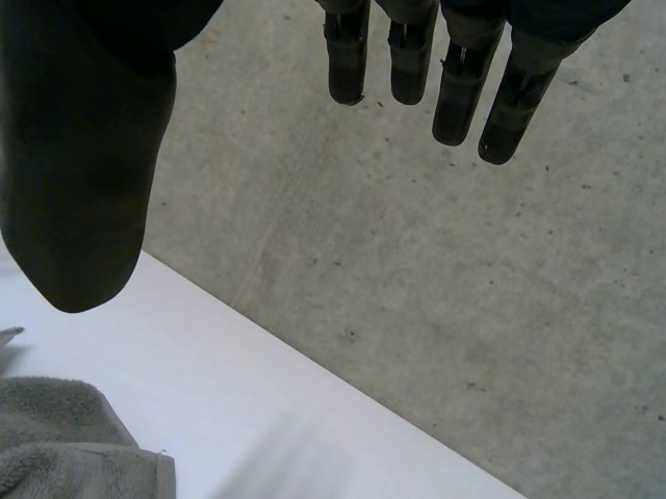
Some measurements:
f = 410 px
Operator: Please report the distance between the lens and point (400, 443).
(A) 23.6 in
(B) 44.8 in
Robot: A
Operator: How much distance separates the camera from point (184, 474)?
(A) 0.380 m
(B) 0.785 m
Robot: A
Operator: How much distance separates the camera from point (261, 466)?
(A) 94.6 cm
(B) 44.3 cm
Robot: B
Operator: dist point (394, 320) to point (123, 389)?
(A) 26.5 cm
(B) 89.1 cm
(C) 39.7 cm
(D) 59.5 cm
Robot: C
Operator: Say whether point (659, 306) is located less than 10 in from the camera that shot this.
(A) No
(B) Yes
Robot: A
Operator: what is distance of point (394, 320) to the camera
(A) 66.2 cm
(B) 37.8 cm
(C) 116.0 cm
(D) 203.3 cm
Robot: A
